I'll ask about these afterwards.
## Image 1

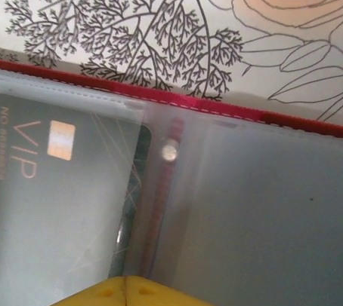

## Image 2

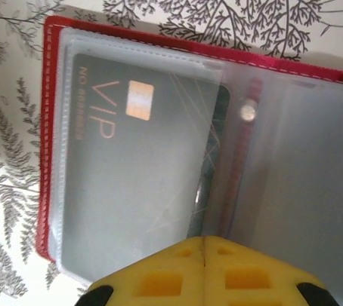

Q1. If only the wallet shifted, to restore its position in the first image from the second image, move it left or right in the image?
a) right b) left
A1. b

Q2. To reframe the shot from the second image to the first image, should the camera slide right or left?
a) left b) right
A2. b

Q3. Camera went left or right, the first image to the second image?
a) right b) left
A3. b

